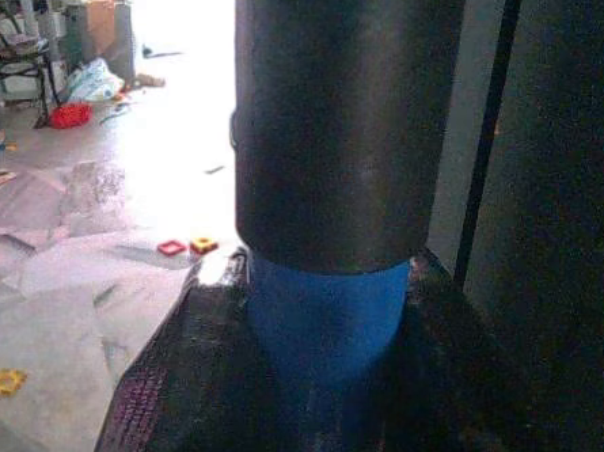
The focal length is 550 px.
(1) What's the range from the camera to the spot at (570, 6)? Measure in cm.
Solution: Its depth is about 53 centimetres.
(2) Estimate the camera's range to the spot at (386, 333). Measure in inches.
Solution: Around 3 inches.
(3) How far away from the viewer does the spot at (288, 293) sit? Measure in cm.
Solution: 6 centimetres from the camera.
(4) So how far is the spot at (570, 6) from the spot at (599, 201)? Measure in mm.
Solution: ~196 millimetres
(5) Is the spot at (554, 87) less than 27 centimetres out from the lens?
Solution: Nope.
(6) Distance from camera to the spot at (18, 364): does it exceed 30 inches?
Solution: Yep.
